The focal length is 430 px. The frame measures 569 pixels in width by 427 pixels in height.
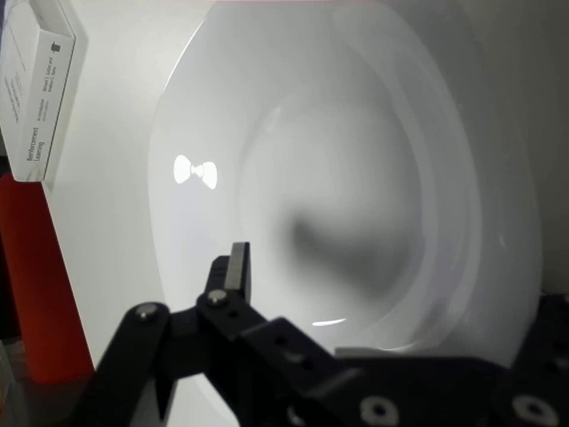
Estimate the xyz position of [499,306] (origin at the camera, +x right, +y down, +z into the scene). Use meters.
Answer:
(0.066, 0.029, 0.136)

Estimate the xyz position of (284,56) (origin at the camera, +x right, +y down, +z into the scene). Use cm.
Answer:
(0.0, -7.2, 19.8)

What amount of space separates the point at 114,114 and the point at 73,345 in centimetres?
38.7

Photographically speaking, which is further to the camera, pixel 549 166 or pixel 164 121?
pixel 164 121

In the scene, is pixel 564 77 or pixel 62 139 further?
pixel 62 139

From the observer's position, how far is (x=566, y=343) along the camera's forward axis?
97 mm

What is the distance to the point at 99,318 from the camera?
449 mm

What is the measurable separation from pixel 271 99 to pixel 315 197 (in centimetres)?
5.3

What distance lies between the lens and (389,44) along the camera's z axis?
165mm

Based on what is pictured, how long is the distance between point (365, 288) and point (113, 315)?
31.3 cm

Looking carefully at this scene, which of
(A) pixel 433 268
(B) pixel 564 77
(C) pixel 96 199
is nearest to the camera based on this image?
(B) pixel 564 77

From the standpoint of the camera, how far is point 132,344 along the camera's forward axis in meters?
0.097

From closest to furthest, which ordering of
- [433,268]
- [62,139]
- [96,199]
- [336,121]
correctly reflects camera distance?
[433,268] < [336,121] < [96,199] < [62,139]

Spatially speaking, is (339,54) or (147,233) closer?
(339,54)

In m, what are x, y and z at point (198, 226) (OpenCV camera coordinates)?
(-0.048, 0.007, 0.243)

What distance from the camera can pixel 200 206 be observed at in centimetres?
24.2

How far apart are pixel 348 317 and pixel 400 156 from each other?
0.075 metres

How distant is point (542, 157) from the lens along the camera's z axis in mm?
145

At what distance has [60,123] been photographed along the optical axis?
1.675 feet

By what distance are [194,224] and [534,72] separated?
17.4 centimetres

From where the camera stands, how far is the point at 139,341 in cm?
9.8

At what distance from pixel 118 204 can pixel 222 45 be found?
0.237 meters

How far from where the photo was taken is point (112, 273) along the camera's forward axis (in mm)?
415
